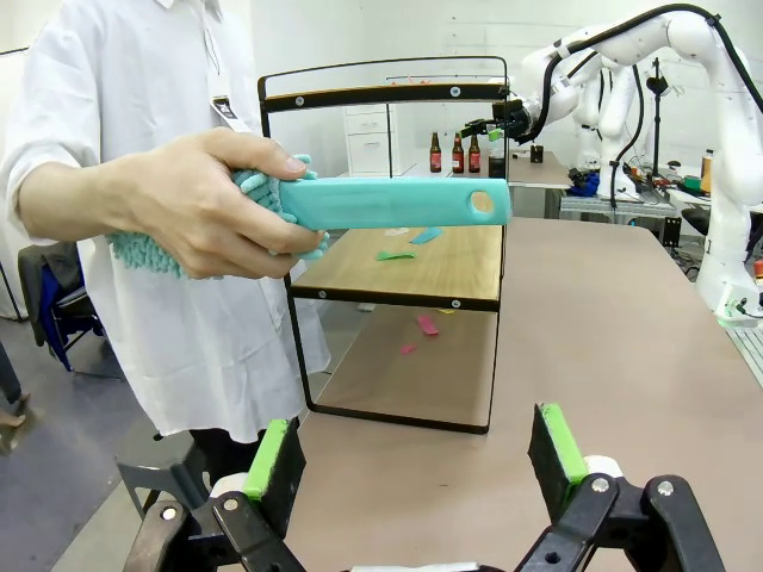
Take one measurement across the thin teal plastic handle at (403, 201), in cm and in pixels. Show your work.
Real size ≈ 13.6 cm
Edges: (283, 205), (509, 199)
Size in the image = √((509 − 283)² + (205 − 199)²) = 226 px
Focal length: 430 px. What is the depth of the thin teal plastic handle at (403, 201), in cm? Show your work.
Distance = focal length × real size ÷ size in the image = 430 × 13.6 ÷ 226 = 25.9 cm
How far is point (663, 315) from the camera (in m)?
0.619
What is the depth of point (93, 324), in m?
1.838
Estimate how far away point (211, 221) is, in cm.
23.4
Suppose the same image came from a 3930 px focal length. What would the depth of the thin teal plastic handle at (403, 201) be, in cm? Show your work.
Distance = focal length × real size ÷ size in the image = 3930 × 13.6 ÷ 226 = 236.5 cm
